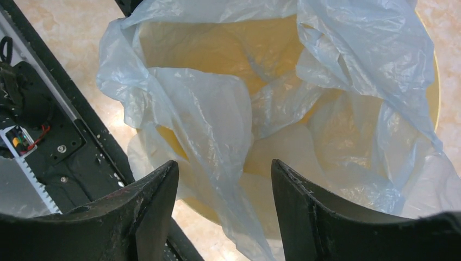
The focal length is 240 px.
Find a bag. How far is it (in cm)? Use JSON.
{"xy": [251, 81], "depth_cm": 31.8}
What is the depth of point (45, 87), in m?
0.431
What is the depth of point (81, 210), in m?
0.073
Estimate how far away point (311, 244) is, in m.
0.080
